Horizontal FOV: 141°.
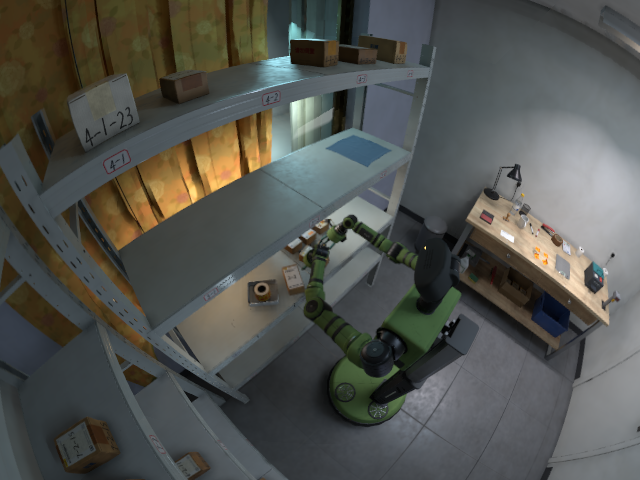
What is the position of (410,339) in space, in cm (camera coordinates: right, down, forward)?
(26.1, 28.7, 68.0)

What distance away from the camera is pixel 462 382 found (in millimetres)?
1672

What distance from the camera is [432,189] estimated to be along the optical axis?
2.565 m

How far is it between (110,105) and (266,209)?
2.217 ft

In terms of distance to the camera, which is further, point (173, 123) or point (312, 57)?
point (312, 57)

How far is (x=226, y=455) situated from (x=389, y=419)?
46.14 inches

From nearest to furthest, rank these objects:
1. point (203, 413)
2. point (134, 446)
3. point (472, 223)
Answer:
point (134, 446)
point (203, 413)
point (472, 223)

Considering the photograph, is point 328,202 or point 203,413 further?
point 203,413

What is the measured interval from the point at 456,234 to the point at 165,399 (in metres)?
2.922

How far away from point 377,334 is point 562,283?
5.636ft

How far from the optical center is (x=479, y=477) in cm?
109.3

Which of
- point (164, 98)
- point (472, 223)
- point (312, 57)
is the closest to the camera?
point (164, 98)

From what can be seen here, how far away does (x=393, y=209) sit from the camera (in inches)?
64.94

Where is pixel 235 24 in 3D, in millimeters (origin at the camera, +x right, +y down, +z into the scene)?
(-318, -812, 704)

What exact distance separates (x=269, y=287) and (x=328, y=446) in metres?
1.236

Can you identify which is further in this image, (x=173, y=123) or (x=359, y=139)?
(x=359, y=139)

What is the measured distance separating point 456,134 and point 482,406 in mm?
2384

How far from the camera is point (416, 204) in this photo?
9.280ft

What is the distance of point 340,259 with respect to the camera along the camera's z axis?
1429 mm

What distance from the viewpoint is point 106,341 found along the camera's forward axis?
0.523 meters

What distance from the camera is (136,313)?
0.552 meters

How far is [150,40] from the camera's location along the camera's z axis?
1.729ft

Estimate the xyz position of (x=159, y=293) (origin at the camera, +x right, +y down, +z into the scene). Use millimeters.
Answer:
(-497, 166, 687)
